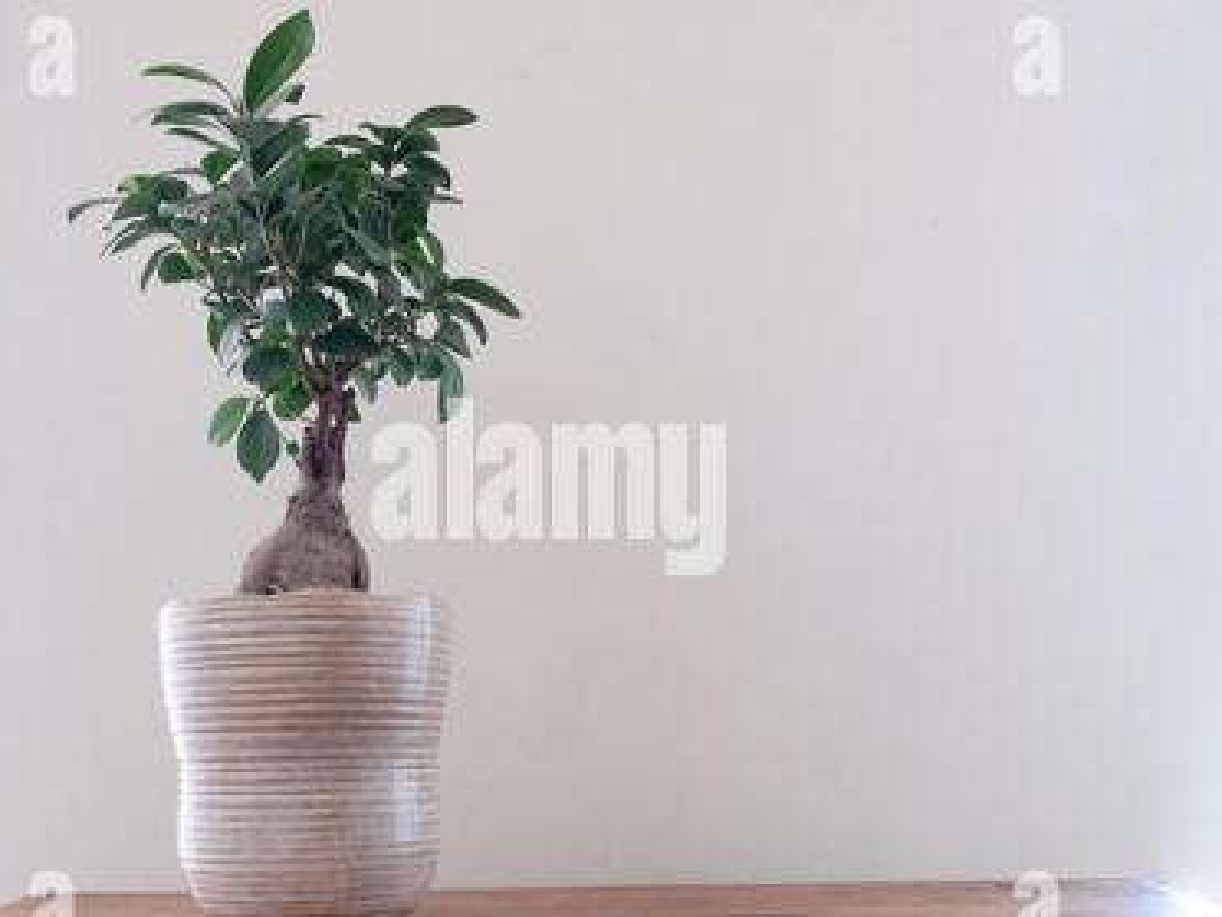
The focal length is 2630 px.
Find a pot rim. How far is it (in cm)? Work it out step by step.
Position in the image: (307, 599)
Edges: (165, 603), (441, 599)
Apparent size = sqrt((441 - 165)^2 + (603 - 599)^2) = 276 px
True size ≈ 14.0 cm
Distance from the camera = focal length * true size / apparent size = 2630 * 14.0 / 276 = 133.4 cm
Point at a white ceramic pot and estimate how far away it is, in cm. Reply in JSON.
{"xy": [307, 754], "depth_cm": 132.5}
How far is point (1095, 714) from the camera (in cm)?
163.9
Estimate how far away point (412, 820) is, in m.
1.353
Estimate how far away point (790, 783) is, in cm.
163.4
